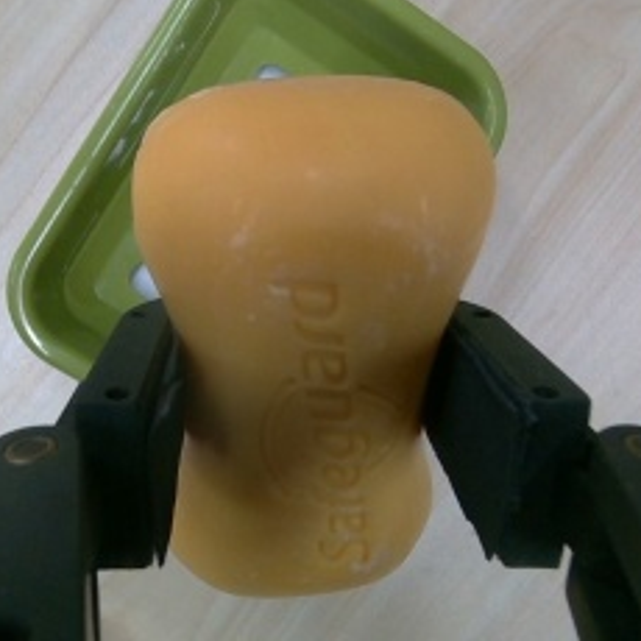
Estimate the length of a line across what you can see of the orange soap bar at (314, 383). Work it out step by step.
True size ≈ 7.7 cm
Endpoints: (314, 79), (314, 592)
Apparent size = 592 - 79 = 513 px
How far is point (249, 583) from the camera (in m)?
0.10
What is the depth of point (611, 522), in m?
0.06
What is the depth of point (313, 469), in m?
0.09
